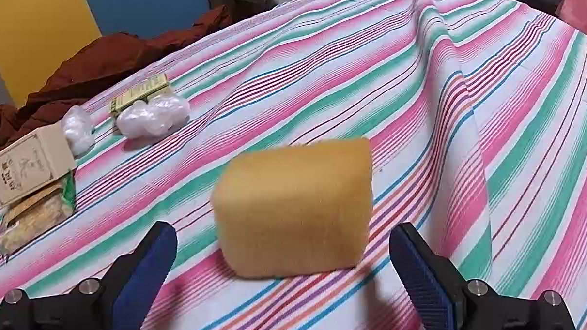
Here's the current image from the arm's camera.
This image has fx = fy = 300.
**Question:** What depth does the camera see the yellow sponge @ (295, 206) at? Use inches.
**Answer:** 4.7 in

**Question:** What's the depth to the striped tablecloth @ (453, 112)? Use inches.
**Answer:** 6.7 in

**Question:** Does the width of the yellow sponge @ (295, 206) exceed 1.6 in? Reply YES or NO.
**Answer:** YES

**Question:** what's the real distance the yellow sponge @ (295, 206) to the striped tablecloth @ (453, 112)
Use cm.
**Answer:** 12.4 cm

